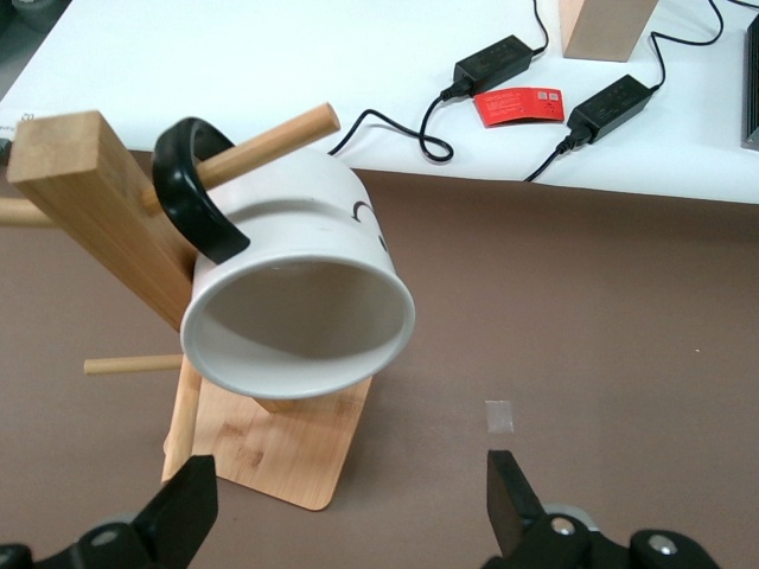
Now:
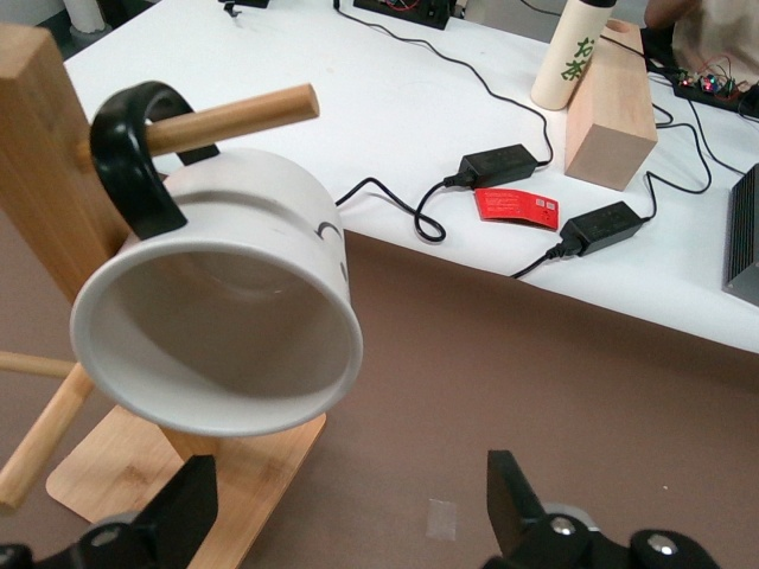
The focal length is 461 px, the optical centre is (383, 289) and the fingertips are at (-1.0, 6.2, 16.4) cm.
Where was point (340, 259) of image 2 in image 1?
[377, 233]
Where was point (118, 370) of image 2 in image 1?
[220, 364]
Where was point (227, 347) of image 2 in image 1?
[294, 323]
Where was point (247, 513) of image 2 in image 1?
[332, 443]
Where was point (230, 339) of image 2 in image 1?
[294, 316]
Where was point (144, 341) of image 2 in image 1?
[230, 337]
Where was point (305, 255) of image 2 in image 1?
[352, 245]
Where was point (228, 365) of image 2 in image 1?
[299, 338]
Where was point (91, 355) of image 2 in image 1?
[200, 359]
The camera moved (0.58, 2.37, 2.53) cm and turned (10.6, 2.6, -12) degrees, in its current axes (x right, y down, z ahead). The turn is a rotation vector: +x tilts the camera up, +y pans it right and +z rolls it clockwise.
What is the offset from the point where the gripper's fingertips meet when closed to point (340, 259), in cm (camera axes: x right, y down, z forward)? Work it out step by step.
Match in image 1: (377, 233)
Lens distortion: small
With the camera's turn undone = (377, 233) rotated by (-10.6, -2.6, 12) degrees = (359, 316)
Disparity in y = 316 - 259 = 57 px
Pixels from centre = 316 - 289 = 27 px
Depth = (focal length × move down - pixels from centre × move ahead) / disparity = (461 × 2.37 - 27 × 2.53) / 57 = (1092.57 - 68.31) / 57 = 1024.26 / 57 = 18.0 cm
Right of the camera = (x - centre x) × depth / focal length = (340 - 383) × 18.0 / 461 = -1.7 cm
Down from the camera = (y - centre y) × depth / focal length = (259 - 289) × 18.0 / 461 = -1.2 cm
Offset = (right, down, depth) - fingertips = (-1.7, -1.2, 18.0) - (-1.0, 6.2, 16.4) = (-0.7, -7.4, 1.6) cm
If I closed now, would that point be between the fingertips? no
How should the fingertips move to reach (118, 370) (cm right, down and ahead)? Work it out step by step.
Match in image 1: (220, 364)
Lens distortion: small
With the camera's turn undone = (220, 364) rotated by (-10.6, -2.6, 12) degrees = (167, 416)
Disparity in x = 167 - 118 = 49 px
Pixels from centre = 167 - 383 = -216 px
Depth = (focal length × move right - pixels from centre × move ahead) / disparity = (461 × 0.58 - (-216) × 2.53) / 49 = (267.38 - (-546.48)) / 49 = 813.86 / 49 = 16.6 cm
Right of the camera ≈ -9.7 cm
Down from the camera ≈ 3.0 cm
Offset = (right, down, depth) - fingertips = (-9.7, 3.0, 16.6) - (-1.0, 6.2, 16.4) = (-8.7, -3.2, 0.2) cm
If I closed now, would that point be between the fingertips? no
